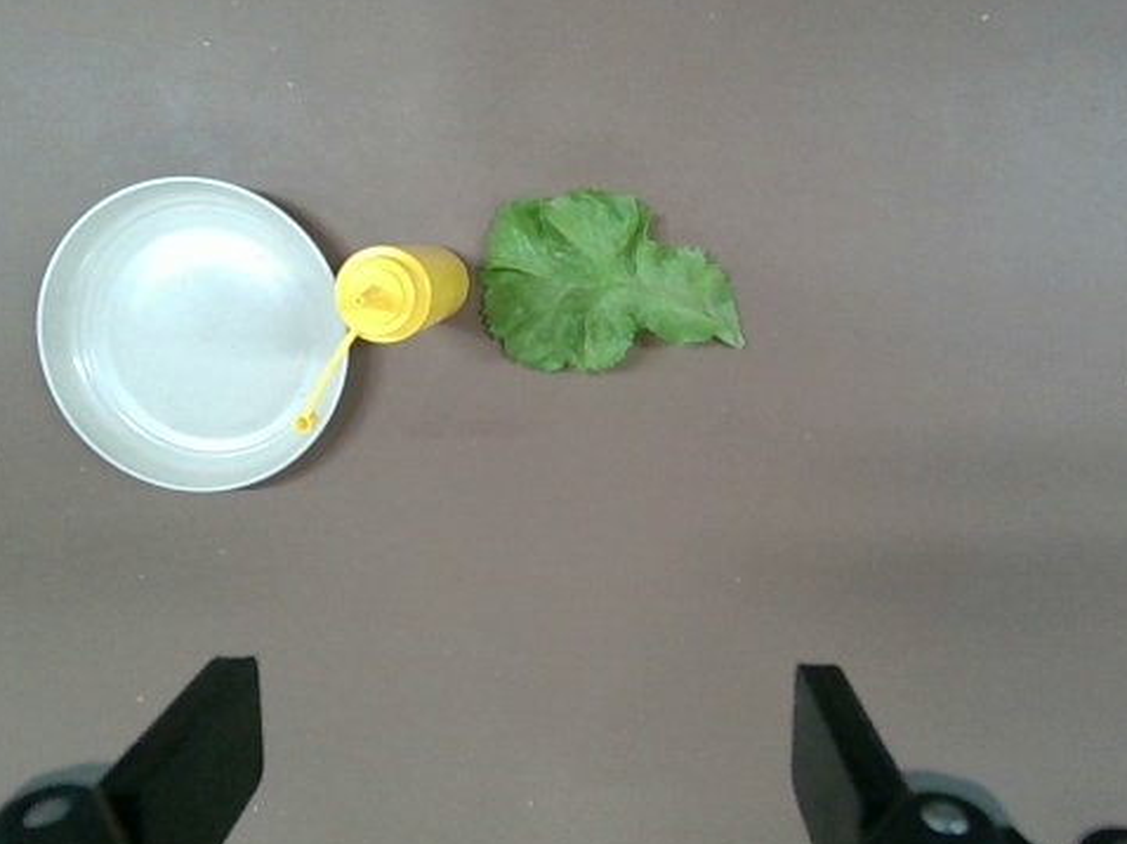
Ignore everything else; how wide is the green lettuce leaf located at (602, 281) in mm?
~144 mm
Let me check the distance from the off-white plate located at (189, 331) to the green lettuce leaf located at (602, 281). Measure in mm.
~268 mm
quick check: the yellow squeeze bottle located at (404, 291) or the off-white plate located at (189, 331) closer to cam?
the yellow squeeze bottle
